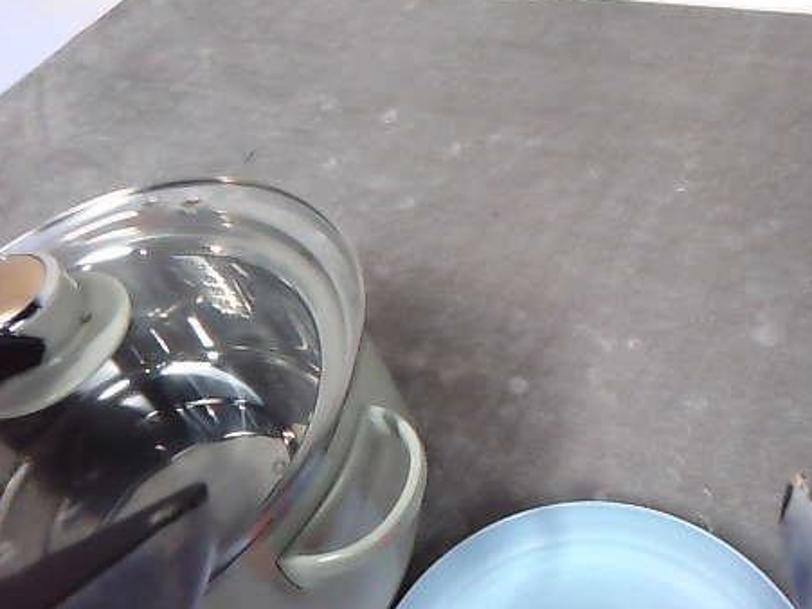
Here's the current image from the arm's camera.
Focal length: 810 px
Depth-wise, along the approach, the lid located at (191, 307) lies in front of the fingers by 28.8 cm.
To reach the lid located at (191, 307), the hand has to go left.
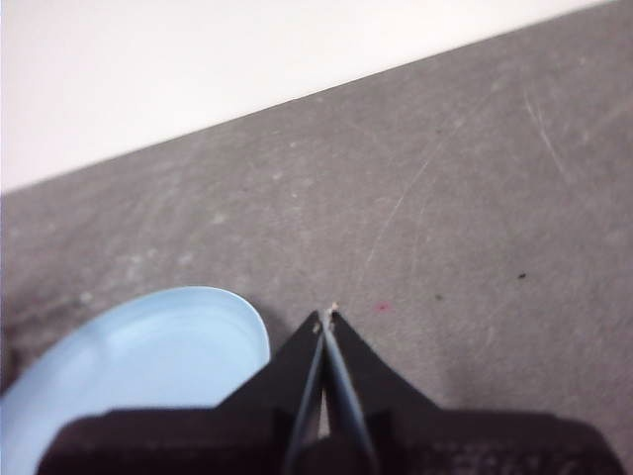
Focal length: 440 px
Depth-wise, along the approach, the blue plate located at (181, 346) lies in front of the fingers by 15.8 cm.
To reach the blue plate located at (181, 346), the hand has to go left.
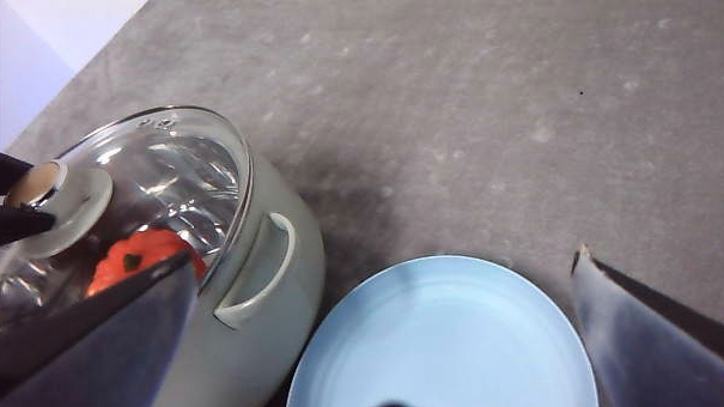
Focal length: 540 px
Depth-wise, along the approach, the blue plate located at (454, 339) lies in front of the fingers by 19.6 cm.
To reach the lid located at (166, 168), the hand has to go left.
